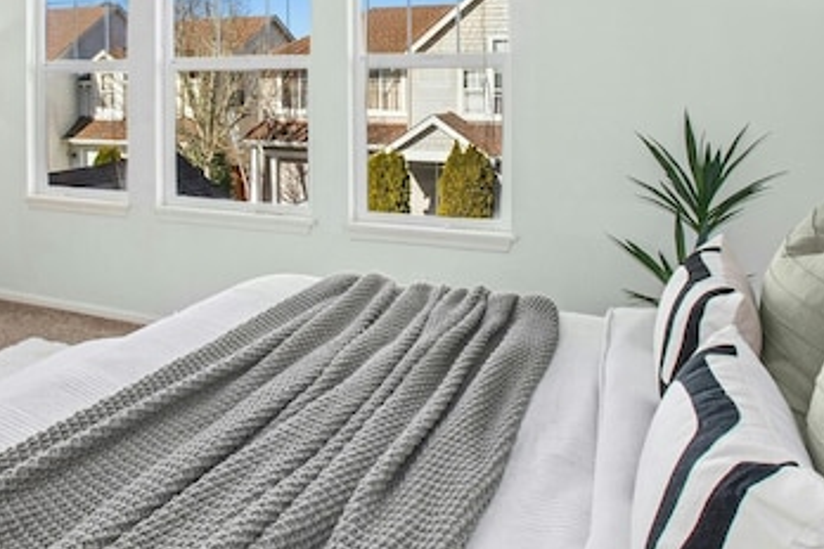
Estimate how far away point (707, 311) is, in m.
1.445
